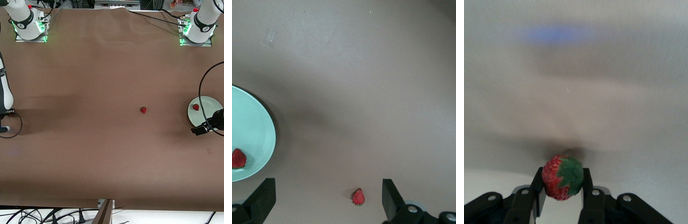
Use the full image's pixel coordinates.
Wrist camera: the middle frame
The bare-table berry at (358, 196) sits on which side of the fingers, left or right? The bare-table berry at (358, 196)? right.
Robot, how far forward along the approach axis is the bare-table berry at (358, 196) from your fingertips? About 0.25 m along the axis.
